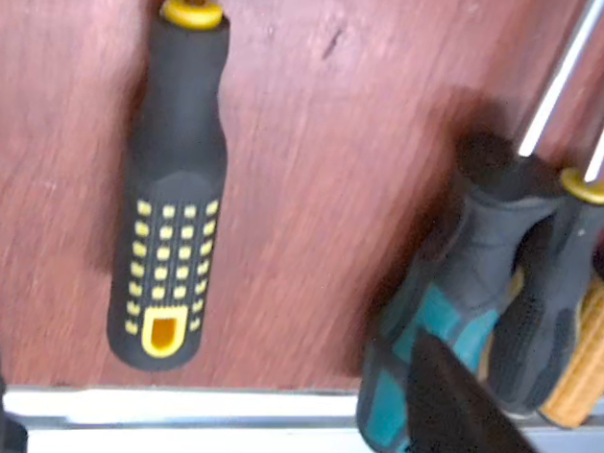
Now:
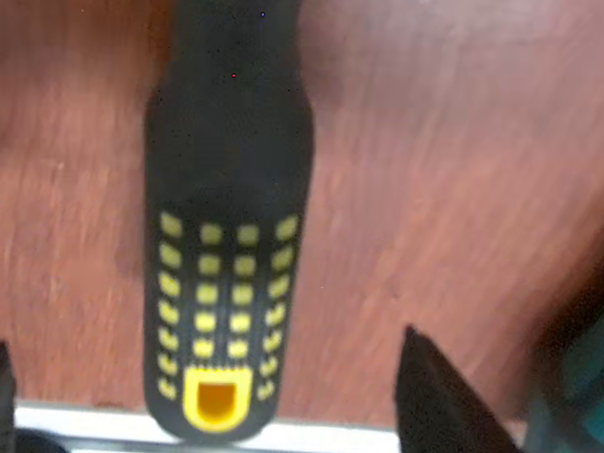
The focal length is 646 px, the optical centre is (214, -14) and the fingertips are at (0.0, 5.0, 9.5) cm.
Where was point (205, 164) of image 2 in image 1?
[166, 169]
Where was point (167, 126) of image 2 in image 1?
[141, 148]
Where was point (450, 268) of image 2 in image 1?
[309, 253]
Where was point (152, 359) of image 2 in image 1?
[122, 307]
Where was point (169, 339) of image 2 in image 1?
[136, 288]
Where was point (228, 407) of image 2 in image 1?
[170, 336]
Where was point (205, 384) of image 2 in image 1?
[157, 319]
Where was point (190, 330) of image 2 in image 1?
[151, 280]
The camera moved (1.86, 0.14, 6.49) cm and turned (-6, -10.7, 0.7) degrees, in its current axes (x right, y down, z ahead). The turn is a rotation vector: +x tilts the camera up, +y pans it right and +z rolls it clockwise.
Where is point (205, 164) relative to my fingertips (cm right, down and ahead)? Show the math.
Match in image 1: (166, 169)
Lens distortion: small
Without the rotation = (166, 169) rotated by (6, 10.7, -0.7) degrees = (289, 98)
Shift in x = 289 - 205 = 84 px
Pixels from centre = 289 - 214 = 75 px
Depth = (focal length · move right - pixels from centre · move ahead) / shift = (646 · 1.86 - 75 · 6.49) / 84 = (1201.56 - 486.75) / 84 = 714.81 / 84 = 8.5 cm
Right of the camera = (x - centre x) · depth / focal length = (205 - 214) · 8.5 / 646 = -0.1 cm
Down from the camera = (y - centre y) · depth / focal length = (164 - (-14)) · 8.5 / 646 = 2.3 cm
From the fingertips = (right, down, depth) - fingertips = (-0.1, 2.3, 8.5) - (0.0, 5.0, 9.5) = (-0.1, -2.7, -1.0) cm
Between the fingers? no
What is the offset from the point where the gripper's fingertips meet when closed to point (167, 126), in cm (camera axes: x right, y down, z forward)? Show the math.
Match in image 1: (141, 148)
Lens distortion: small
Without the rotation = (141, 148) rotated by (6, 10.7, -0.7) degrees = (264, 77)
Shift in x = 264 - 167 = 97 px
Pixels from centre = 264 - 214 = 50 px
Depth = (focal length · move right - pixels from centre · move ahead) / shift = (646 · 1.86 - 50 · 6.49) / 97 = (1201.56 - 324.5) / 97 = 877.06 / 97 = 9.0 cm
Right of the camera ≈ -0.6 cm
Down from the camera ≈ 1.8 cm
From the fingertips = (right, down, depth) - fingertips = (-0.6, 1.8, 9.0) - (0.0, 5.0, 9.5) = (-0.6, -3.2, -0.5) cm
Between the fingers? no
